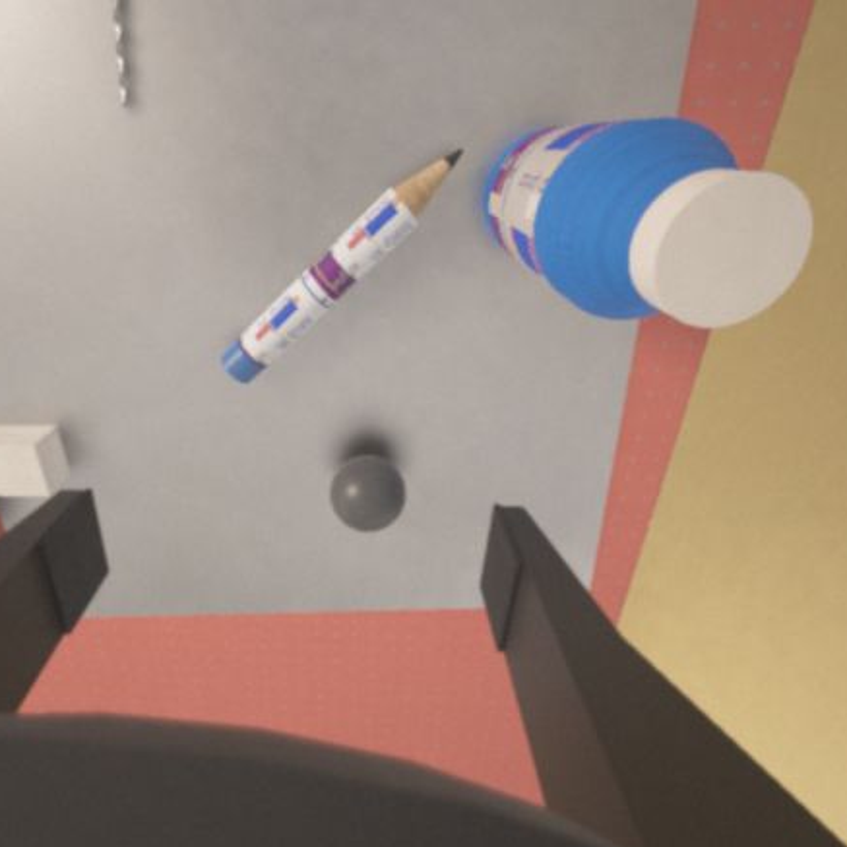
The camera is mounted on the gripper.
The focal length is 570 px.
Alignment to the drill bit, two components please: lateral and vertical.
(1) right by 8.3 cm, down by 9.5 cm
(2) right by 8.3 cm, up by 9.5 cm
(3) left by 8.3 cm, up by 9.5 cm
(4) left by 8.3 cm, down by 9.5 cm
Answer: 3
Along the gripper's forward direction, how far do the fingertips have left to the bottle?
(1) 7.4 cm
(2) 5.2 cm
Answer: 2
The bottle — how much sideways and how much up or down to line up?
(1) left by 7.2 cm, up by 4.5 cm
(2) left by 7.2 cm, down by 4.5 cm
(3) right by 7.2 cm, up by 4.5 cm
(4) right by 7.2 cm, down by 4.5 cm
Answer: 3
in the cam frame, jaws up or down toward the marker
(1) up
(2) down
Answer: 1
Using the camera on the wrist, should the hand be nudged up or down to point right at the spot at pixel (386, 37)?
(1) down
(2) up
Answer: 2
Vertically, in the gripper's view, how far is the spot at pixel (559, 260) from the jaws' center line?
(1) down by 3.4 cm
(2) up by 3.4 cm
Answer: 2
